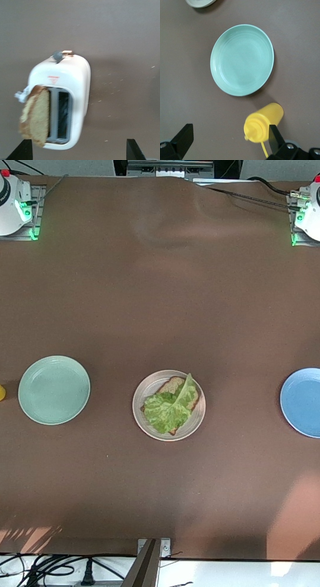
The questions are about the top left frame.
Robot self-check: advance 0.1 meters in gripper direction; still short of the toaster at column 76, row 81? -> Yes
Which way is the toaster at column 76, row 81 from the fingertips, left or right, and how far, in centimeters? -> 2 centimeters left or so.
